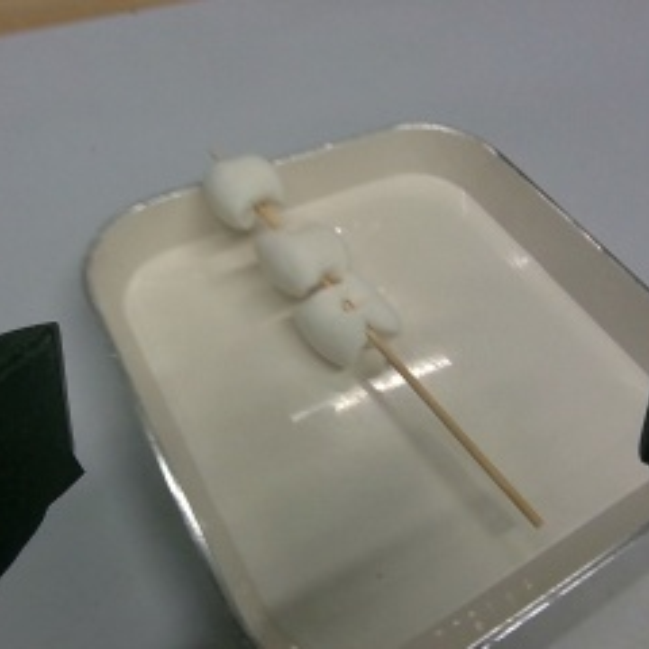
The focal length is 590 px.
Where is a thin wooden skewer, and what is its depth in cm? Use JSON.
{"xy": [266, 209], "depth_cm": 18.7}
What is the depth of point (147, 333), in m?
0.177
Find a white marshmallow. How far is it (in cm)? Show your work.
Pixel: (242, 182)
Edge pixels: (215, 211), (269, 166)
Span in the image = √((269 − 215)² + (211 − 166)²) = 70 px
Physical span ≈ 2.2 cm
Depth = focal length × physical span ÷ span in the image = 590 × 2.2 ÷ 70 = 18.5 cm
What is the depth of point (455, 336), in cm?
18.5
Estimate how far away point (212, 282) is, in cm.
19.0
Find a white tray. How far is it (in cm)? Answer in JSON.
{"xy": [374, 550], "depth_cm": 14.5}
